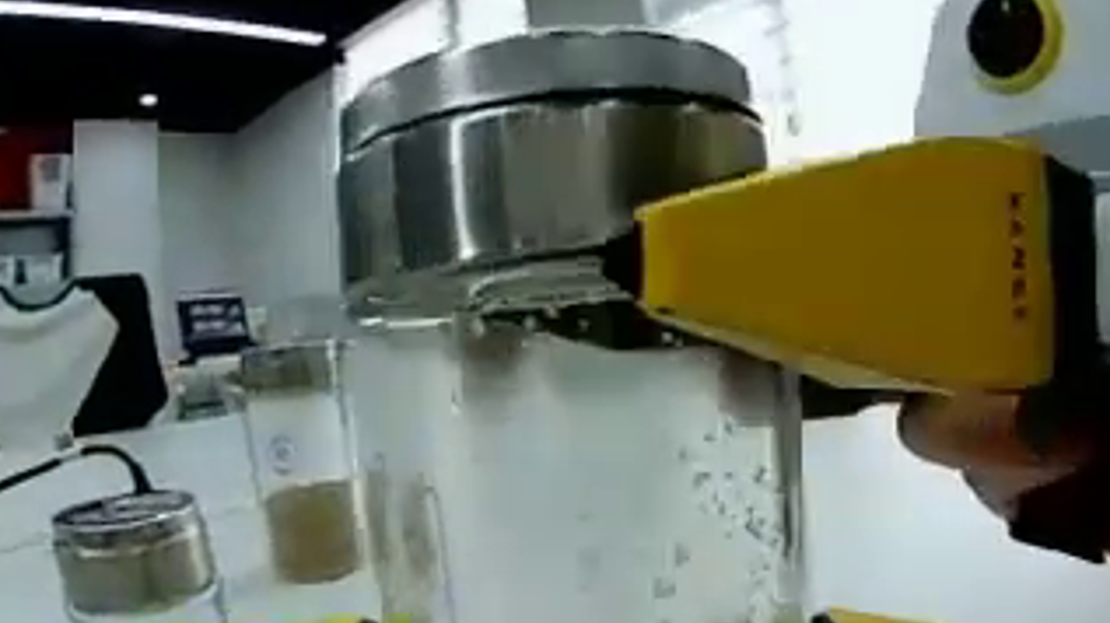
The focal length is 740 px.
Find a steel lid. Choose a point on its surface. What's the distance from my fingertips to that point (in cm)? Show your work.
Where the fingertips would meet: pixel (586, 582), depth ≈ 12.4 cm
Steel lid: pixel (544, 61), depth ≈ 7.7 cm
Ahead = object depth - fingertip depth = 7.7 - 12.4 = -4.7 cm
Right of the fingertips ≈ -0.4 cm
Down from the fingertips ≈ -7.6 cm
Distance = sqrt(ahead^2 + right^2 + down^2) = sqrt((-4.7)^2 + (-0.4)^2 + (-7.6)^2) = 8.9 cm
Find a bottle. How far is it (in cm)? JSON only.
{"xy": [138, 568], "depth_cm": 14.3}
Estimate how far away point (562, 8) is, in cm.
313.3
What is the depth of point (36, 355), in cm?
91.9
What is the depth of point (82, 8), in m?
2.777
